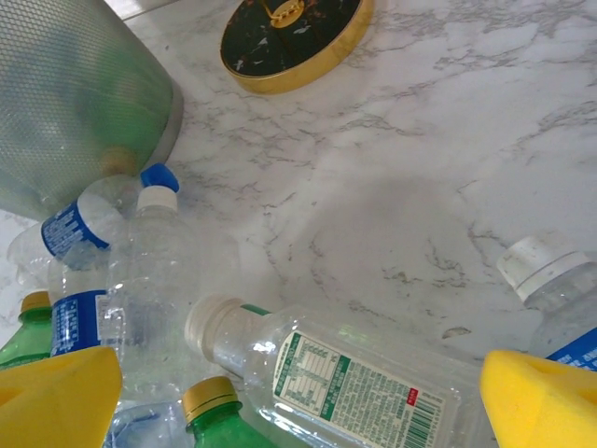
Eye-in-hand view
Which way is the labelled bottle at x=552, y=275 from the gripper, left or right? Right
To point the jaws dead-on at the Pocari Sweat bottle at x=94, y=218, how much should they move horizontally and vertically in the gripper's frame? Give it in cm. Left: 17.0 centimetres, down: 4.7 centimetres
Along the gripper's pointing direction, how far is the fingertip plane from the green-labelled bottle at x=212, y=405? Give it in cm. 6.8 centimetres
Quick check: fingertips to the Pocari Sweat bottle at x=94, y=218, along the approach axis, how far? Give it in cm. 20.4 centimetres
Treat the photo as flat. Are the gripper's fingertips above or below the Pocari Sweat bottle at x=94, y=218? Below
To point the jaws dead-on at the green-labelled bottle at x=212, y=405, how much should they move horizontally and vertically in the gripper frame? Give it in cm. Left: 4.7 centimetres, down: 9.7 centimetres
